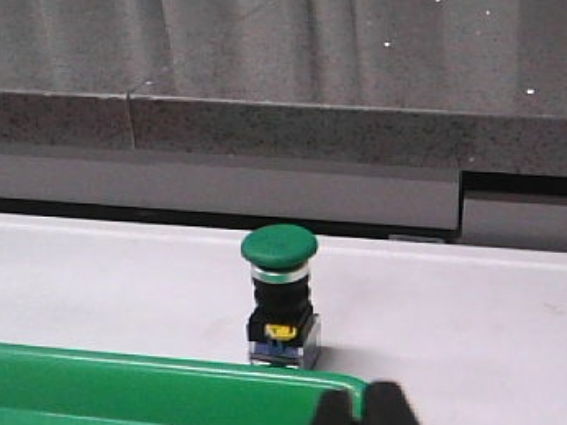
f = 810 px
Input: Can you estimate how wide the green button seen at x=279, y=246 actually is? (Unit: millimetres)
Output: 37 mm.
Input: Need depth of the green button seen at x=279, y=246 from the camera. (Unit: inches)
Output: 15.6 in.
